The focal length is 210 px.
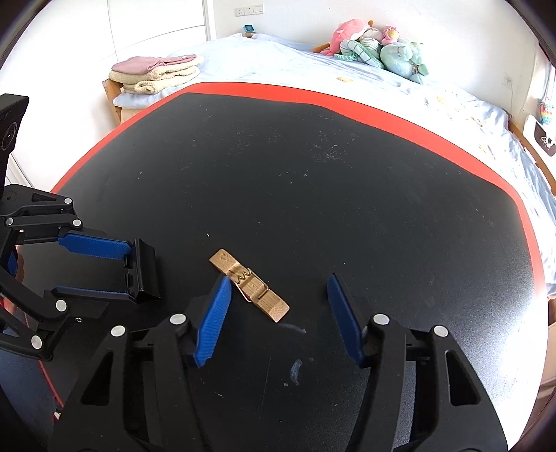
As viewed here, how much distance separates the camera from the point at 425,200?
6.47 inches

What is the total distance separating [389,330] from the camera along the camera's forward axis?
65 millimetres

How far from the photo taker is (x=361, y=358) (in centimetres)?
6.1

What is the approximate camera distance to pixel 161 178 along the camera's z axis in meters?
0.187

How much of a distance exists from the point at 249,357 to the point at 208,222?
0.099m

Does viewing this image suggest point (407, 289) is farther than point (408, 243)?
No

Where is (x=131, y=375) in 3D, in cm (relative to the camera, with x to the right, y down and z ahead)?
(-5.0, 5.1, 4.6)

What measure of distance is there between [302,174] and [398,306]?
13.0 cm

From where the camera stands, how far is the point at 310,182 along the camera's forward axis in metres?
0.176

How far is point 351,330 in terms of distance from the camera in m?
0.074

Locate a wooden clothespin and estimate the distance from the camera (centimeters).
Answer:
(248,284), 11.8 centimeters

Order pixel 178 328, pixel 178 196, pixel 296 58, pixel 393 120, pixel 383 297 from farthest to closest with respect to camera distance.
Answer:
pixel 296 58 → pixel 393 120 → pixel 178 196 → pixel 383 297 → pixel 178 328

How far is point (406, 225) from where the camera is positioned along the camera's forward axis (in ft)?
0.488

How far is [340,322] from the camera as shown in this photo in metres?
0.089

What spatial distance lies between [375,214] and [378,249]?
33mm

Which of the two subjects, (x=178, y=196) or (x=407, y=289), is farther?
(x=178, y=196)

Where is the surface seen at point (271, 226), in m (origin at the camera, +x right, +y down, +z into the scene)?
(-0.004, 0.001, 0.151)

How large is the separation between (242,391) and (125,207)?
18.2 centimetres
